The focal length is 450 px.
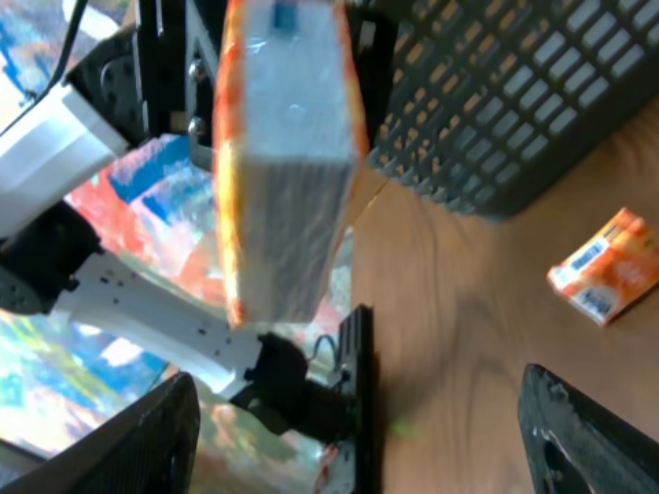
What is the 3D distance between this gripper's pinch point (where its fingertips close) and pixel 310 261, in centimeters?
3.3

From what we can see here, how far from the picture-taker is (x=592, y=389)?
315 mm

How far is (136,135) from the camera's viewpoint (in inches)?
11.02

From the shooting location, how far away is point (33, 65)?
92.9 centimetres

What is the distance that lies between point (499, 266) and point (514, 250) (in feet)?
0.08

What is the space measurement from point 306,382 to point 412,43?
37.9cm

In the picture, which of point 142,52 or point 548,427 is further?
point 142,52

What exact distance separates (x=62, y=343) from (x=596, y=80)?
156.2cm

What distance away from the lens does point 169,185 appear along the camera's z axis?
105.9 cm

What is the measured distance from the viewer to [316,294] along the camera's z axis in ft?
0.38

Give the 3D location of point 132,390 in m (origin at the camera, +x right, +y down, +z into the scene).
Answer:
(-0.655, 0.479, 1.514)

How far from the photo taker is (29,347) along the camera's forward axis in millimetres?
1448

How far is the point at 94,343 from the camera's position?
142.9 centimetres

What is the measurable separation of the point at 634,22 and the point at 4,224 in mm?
550

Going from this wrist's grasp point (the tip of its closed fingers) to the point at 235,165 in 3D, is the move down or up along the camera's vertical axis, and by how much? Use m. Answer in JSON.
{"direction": "up", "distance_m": 0.048}

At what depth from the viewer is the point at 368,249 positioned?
865 mm

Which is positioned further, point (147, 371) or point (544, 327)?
point (147, 371)

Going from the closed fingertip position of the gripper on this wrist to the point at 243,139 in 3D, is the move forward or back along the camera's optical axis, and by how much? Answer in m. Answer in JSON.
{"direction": "back", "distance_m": 0.018}

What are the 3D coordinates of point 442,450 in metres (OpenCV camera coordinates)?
(0.107, 0.192, 0.413)

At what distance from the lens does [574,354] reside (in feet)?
1.13

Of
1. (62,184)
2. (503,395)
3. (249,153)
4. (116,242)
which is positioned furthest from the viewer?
(116,242)

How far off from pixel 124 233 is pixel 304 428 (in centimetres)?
82.7

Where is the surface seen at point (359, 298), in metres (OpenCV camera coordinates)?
(0.053, 0.090, 0.777)

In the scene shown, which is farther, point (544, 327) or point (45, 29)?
point (45, 29)

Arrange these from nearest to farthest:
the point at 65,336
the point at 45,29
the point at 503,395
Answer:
the point at 503,395, the point at 45,29, the point at 65,336

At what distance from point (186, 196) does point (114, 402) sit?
0.90 m

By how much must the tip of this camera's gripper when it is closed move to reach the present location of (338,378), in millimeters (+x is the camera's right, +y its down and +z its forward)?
(9, 143, 508)
